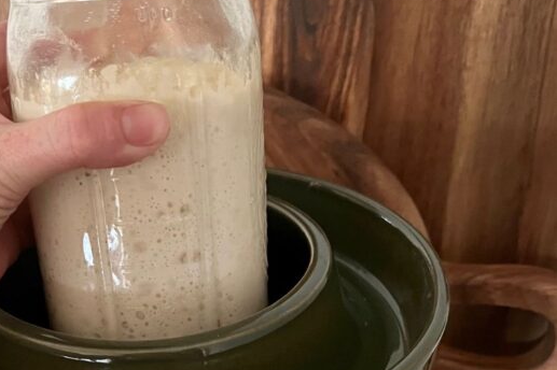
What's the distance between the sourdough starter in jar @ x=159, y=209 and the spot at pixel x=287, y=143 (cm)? They're about 21.5cm apart.
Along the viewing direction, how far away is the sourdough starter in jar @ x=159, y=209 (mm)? About 509mm.
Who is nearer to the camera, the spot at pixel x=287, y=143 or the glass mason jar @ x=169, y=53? the glass mason jar @ x=169, y=53
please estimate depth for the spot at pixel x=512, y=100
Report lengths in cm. 66.8cm from the camera.
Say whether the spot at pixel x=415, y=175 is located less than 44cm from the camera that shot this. No
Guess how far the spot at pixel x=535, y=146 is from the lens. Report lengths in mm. Around 674mm.
